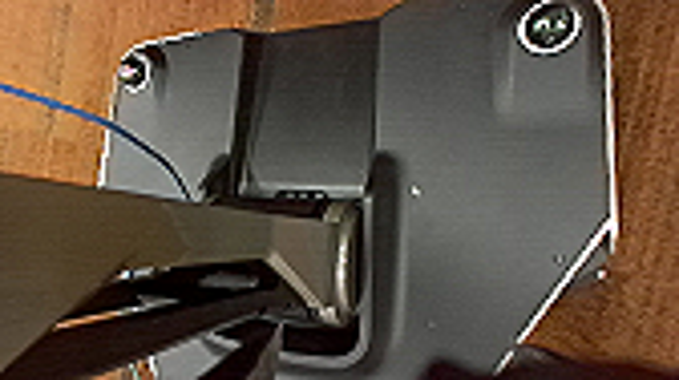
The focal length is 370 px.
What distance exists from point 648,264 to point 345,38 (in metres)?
0.569

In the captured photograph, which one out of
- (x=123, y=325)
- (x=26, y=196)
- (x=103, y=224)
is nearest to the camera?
(x=26, y=196)

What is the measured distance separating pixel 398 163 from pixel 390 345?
0.604ft

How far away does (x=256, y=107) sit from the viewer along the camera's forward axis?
49.9 centimetres

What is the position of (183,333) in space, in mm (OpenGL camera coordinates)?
(-79, -74, -187)

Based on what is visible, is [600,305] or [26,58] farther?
[26,58]

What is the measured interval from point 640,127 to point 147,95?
2.433ft

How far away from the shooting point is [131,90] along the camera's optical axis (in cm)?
53.2

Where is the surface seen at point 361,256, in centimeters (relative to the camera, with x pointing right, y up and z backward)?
(2.3, -6.6, -35.8)

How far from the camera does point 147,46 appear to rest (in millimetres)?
532

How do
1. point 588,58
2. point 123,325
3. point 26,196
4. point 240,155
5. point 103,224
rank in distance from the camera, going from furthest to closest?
point 240,155, point 588,58, point 123,325, point 103,224, point 26,196

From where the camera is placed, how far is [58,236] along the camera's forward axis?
5.19 inches

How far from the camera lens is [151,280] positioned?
0.816 feet

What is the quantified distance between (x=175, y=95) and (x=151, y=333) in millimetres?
416

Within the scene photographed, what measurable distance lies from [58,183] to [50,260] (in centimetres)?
2.9

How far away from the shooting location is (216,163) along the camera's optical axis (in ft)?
1.535

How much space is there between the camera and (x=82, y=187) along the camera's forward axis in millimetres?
147

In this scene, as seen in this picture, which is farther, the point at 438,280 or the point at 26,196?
the point at 438,280

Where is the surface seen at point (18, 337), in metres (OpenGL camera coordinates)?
(-0.104, -0.048, -0.118)

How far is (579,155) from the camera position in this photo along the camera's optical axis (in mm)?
346

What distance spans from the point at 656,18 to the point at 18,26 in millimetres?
1473

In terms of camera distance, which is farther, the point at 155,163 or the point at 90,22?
the point at 90,22

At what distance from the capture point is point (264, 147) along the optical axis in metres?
0.484
